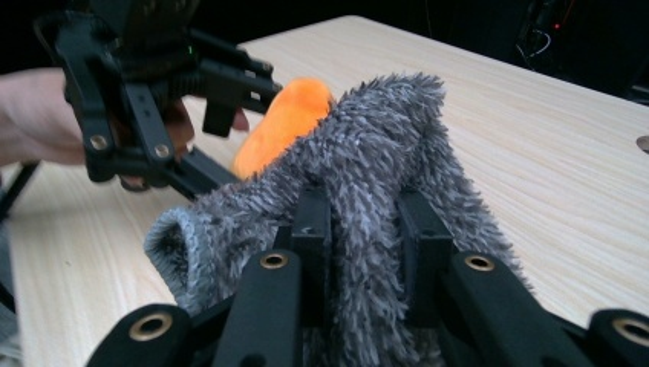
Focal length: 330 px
Who's farther from the camera here, the grey furry cloth seen at (368, 153) or the orange plush toy seen at (286, 124)? -> the orange plush toy
Please report the distance between the lens and point (538, 35). -> 151.1 cm
I'd like to know the distance between point (538, 35) and the grey furry cloth seen at (368, 153). -> 184.7 cm
What is the distance between the camera and point (94, 205)? -> 28.6 cm
Does point (72, 302) fall at a range of less than 40 cm from the camera? Yes or no? -> yes
Judging by depth only, is point (358, 230) nearer to the viewer than point (585, 92)? Yes or no? -> yes
Could you tell me how far apart the orange plush toy seen at (286, 124) and point (72, 302) really are? -> 19.5 cm
Is distance camera to point (80, 331) smaller than 30 cm? Yes or no? -> yes
